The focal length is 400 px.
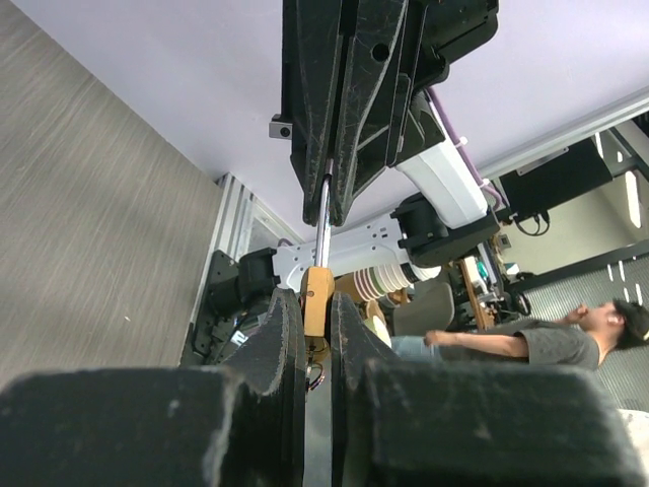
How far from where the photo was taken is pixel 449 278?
3.157 meters

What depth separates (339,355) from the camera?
84 millimetres

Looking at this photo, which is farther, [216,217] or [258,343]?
[216,217]

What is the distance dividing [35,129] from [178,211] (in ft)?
0.766

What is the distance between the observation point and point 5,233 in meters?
0.442

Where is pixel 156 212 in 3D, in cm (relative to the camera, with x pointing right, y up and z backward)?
(-27.5, 5.4, -64.6)

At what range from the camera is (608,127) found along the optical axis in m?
0.761

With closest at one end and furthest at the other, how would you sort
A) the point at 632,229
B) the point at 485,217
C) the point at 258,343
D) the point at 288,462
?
the point at 288,462 → the point at 258,343 → the point at 485,217 → the point at 632,229

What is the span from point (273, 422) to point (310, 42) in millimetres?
157

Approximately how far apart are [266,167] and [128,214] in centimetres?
33.6

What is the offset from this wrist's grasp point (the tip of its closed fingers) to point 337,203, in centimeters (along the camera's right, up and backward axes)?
(0.8, 3.5, -1.3)

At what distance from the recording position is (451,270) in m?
3.167

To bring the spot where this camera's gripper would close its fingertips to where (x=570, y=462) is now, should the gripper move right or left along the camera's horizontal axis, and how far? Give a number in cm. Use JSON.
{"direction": "right", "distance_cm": 2.2}

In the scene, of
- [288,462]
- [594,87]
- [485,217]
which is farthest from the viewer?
[594,87]

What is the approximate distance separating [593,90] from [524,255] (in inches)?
161.17

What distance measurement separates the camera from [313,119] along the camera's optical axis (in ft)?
0.548

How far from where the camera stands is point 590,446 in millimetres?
30

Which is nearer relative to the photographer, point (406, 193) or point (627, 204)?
point (406, 193)

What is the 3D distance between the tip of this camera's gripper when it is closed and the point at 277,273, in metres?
0.462

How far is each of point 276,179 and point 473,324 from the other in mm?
2678

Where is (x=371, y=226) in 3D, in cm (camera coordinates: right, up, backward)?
(6.6, 2.7, -57.1)

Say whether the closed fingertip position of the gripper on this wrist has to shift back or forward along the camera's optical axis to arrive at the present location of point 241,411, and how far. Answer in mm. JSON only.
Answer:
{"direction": "back", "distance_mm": 111}

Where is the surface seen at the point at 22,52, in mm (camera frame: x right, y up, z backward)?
(-420, 269, -547)

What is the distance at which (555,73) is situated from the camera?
698mm

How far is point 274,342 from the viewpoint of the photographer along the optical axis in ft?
0.298

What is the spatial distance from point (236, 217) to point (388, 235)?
39.1 cm

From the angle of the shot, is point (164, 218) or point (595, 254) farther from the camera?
point (595, 254)
